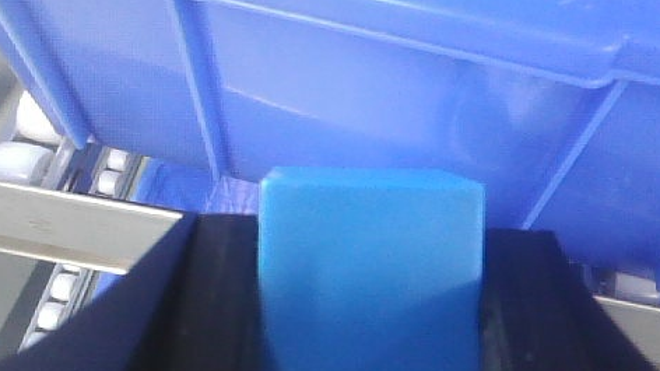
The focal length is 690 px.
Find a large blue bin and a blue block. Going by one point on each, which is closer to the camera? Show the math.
Large blue bin: pixel (379, 30), depth ≈ 18.2 cm
Blue block: pixel (372, 289), depth ≈ 10.1 cm
Depths: 10.1 < 18.2
Answer: blue block
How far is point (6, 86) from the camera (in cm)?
35.9
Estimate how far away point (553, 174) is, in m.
0.24
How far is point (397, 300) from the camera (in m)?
0.10
